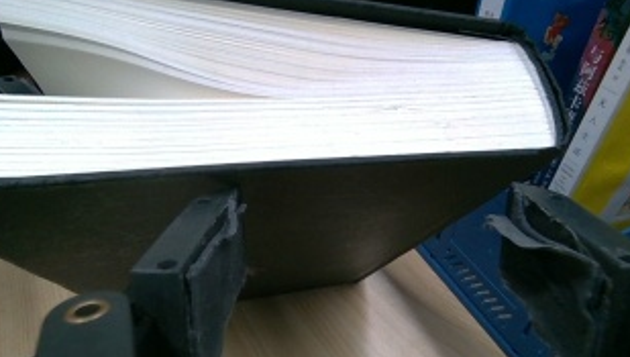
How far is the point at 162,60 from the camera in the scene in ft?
0.459

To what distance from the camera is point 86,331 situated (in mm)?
61

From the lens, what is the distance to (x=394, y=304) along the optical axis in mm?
286

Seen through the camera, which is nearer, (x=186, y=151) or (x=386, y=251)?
(x=186, y=151)

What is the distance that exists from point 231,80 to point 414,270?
0.711ft

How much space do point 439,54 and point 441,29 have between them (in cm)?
1.2

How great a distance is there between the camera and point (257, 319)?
0.274 m

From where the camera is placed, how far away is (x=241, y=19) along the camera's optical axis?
0.147m

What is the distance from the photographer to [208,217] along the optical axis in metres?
0.083

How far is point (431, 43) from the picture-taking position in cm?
15.5

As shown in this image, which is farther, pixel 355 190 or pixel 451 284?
pixel 451 284

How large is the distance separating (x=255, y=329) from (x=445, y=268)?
133mm

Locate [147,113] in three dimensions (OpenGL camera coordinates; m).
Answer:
(-0.046, 0.018, -0.124)

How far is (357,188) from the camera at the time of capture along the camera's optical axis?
5.58 inches

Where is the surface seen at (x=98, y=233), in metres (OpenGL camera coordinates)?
(-0.060, -0.015, -0.127)

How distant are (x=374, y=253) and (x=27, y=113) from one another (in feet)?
0.527

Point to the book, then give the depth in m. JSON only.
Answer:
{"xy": [241, 131], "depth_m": 0.126}

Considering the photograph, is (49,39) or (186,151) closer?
(186,151)
